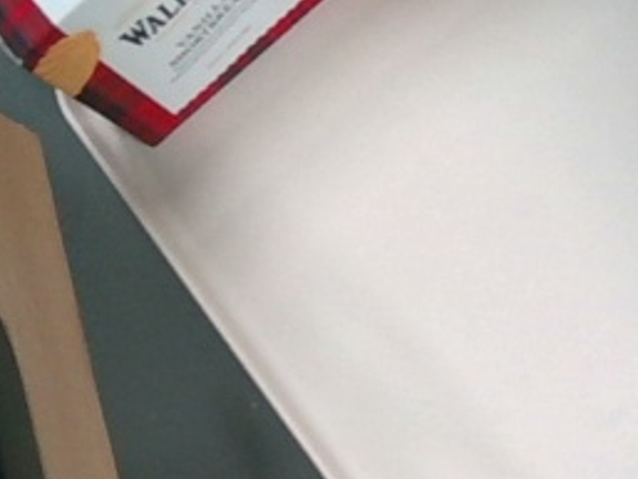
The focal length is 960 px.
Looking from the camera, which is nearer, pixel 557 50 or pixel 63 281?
pixel 63 281

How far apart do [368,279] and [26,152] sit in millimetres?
163

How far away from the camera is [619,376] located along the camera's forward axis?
1.203 feet

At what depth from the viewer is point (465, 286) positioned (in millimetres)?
389

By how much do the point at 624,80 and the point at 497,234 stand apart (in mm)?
79

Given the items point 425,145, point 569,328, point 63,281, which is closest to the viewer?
point 63,281

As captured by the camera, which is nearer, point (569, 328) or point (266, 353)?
point (569, 328)

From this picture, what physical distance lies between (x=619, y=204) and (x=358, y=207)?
4.18 inches

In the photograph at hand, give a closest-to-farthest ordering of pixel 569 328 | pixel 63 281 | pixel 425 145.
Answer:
pixel 63 281, pixel 569 328, pixel 425 145

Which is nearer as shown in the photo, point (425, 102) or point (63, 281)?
point (63, 281)

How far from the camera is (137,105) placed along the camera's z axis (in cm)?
40.2

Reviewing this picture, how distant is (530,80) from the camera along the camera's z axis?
1.301 feet

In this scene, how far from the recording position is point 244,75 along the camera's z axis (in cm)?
42.8

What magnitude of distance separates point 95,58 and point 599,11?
0.198 metres

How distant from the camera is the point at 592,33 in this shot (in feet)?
1.290

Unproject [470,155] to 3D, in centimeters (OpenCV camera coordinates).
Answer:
(6.2, -3.4, 39.8)

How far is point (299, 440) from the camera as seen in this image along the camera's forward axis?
0.396 m

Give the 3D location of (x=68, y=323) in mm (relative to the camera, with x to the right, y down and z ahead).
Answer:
(-66, 23, 259)

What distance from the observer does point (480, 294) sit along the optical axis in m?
0.387

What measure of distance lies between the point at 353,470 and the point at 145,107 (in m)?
0.171

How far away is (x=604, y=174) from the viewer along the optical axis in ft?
1.253

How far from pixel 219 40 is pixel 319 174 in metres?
0.066

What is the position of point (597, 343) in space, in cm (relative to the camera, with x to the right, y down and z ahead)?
(11.0, 4.1, 37.1)
